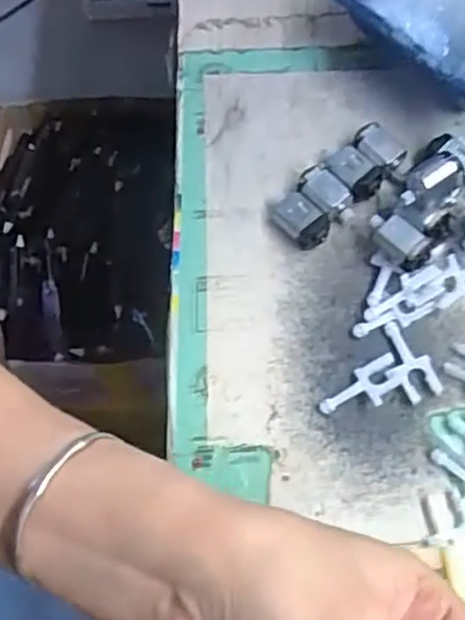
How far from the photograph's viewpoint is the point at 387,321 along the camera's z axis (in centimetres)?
31.9

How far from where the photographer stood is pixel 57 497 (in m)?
0.21

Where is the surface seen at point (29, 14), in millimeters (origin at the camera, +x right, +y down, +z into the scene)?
(-266, -393, 945)

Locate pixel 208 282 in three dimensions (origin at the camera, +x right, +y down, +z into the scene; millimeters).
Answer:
(-11, -13, 339)

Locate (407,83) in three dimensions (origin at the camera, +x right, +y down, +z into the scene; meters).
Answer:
(0.099, -0.128, 0.375)

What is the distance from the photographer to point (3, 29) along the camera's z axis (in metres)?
0.96

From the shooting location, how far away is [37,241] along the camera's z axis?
66.6 cm

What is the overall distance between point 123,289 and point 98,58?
46.0 cm

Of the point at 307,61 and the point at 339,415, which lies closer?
the point at 339,415

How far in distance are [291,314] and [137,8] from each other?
0.72m

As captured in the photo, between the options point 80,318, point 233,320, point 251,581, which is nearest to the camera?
point 251,581

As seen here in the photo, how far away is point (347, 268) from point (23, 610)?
221 mm

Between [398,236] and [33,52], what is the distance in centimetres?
80.7

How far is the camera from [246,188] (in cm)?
36.0

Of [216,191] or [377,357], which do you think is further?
[216,191]

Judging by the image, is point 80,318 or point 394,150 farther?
point 80,318

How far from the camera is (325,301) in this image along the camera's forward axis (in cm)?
33.0

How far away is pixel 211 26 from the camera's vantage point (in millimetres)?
407

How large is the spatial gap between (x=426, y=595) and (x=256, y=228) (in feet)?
0.68

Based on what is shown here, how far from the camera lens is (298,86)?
38.9cm

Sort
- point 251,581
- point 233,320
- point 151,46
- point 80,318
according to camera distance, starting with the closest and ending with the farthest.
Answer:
point 251,581 → point 233,320 → point 80,318 → point 151,46

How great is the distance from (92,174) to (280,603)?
595 mm

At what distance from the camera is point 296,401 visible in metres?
0.31
